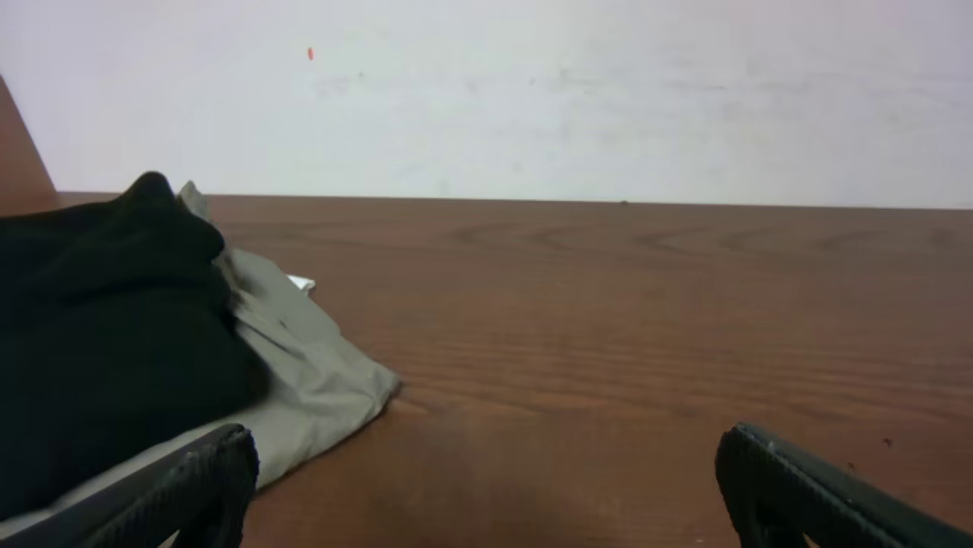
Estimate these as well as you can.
How far should the hand move laterally to line up with the black fabric at x=129, y=366? A rough figure will do.
Answer:
18 cm to the left
What forward distance along the tool axis separates the fingertips from the black fabric at x=129, y=366? A rough figure will do.
Answer:
12 cm
